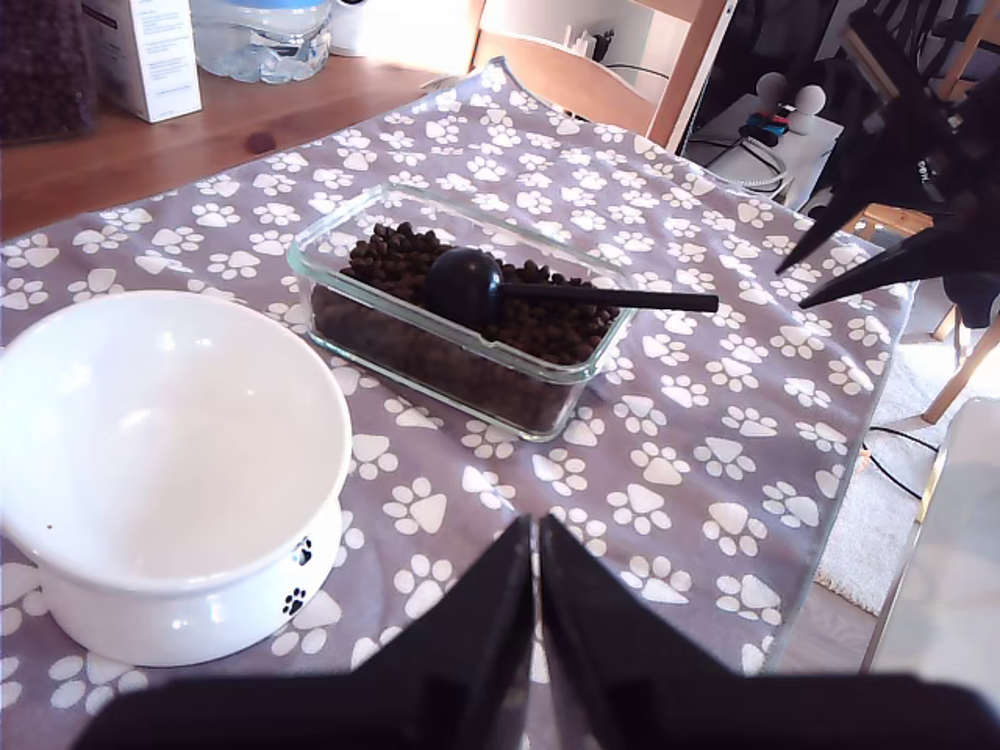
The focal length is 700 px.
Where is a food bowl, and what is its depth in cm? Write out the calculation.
Position in the image: (164, 471)
Opposite edges: (175, 291), (175, 666)
Span in pixels = 666 - 291 = 375 px
Physical span ≈ 15.1 cm
Distance from the camera = focal length × physical span / span in pixels = 700 × 15.1 / 375 = 28.2 cm
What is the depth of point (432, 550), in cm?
32.9
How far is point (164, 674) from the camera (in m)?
0.269
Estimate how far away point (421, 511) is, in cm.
34.5
